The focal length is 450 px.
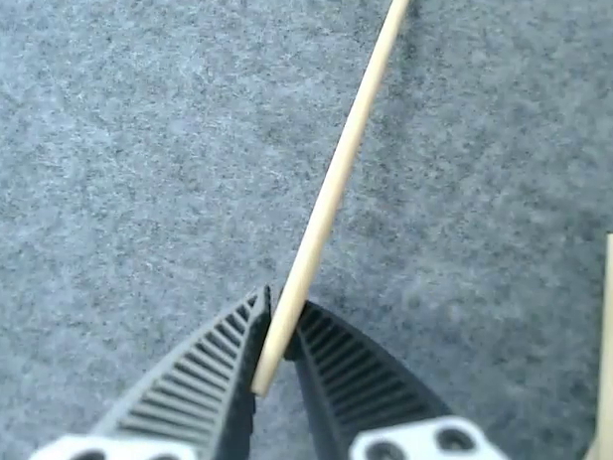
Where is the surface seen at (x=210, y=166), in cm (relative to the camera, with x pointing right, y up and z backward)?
(-3.5, 2.3, -16.3)

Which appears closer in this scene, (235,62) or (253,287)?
(253,287)

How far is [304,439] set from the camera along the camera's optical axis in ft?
0.46

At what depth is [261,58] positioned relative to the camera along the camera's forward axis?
17.2cm

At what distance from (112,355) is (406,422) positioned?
4.36 inches

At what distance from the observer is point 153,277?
15.5 centimetres

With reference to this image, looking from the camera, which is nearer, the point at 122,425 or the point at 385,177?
the point at 122,425

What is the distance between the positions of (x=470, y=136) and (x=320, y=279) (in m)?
0.07

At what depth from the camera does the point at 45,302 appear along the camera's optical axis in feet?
0.51

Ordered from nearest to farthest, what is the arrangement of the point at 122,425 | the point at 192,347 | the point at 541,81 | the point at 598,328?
the point at 122,425 < the point at 192,347 < the point at 598,328 < the point at 541,81

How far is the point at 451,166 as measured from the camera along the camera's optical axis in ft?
0.52

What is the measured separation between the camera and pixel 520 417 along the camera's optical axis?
0.14 meters

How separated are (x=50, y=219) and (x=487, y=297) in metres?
0.15

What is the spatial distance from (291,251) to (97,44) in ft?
0.38

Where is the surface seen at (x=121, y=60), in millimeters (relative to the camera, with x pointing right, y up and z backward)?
(-72, 67, -176)

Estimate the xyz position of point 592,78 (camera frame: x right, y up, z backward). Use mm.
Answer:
(103, 55, -162)

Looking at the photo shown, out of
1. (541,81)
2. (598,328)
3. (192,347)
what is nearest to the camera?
(192,347)

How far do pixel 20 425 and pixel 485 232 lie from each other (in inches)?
6.55

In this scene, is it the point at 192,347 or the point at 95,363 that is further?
the point at 95,363

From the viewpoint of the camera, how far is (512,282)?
0.15 m

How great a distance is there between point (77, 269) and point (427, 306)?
120 millimetres

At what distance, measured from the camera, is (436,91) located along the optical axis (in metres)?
0.17

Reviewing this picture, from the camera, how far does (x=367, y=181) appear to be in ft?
0.52
